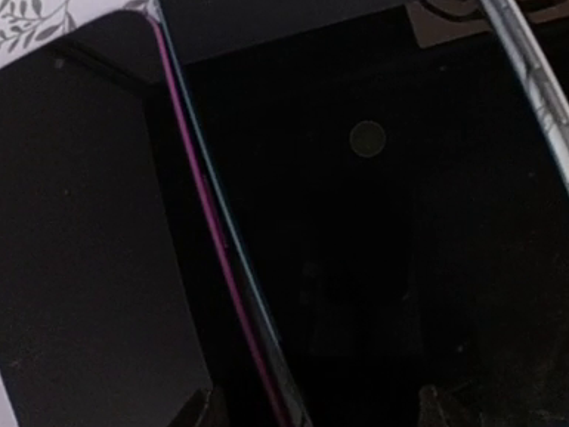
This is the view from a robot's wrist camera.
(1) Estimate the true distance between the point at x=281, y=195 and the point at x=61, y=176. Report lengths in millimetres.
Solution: 55 mm.
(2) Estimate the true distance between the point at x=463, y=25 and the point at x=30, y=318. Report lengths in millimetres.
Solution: 125 mm.
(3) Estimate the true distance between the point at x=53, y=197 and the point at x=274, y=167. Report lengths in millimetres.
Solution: 55 mm.
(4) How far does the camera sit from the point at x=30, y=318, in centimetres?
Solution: 11.5 cm.
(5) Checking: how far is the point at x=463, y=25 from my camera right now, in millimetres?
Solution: 100 mm.
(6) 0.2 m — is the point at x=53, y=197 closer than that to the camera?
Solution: Yep.
